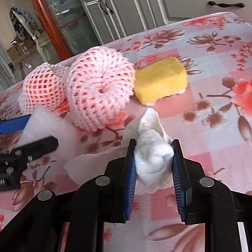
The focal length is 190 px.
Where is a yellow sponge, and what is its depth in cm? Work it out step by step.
Position in the image: (161, 79)
Edge pixels: (133, 90), (186, 70)
Span in the image = sqrt((186 - 133)^2 + (90 - 70)^2) = 57 px
True span ≈ 6.8 cm
Depth = focal length * true span / span in the image = 190 * 6.8 / 57 = 22.7 cm
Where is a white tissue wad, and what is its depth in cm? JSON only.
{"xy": [151, 164], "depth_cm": 10.2}
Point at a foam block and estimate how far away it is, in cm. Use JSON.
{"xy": [41, 124], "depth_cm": 20.4}
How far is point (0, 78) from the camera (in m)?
1.772
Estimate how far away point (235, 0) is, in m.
0.484
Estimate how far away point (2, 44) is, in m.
3.762
